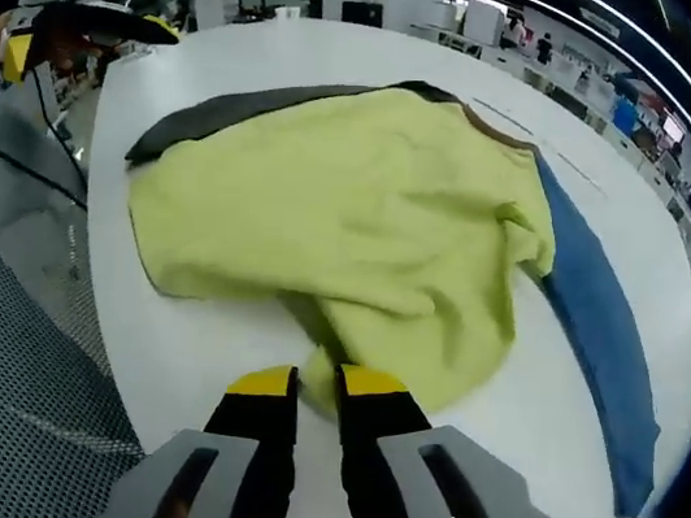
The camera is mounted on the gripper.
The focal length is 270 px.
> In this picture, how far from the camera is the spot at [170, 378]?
4.2 in
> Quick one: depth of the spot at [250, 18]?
40.8 in
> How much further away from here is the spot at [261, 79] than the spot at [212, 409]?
9.7 in
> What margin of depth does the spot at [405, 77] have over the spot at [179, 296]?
10.9 in
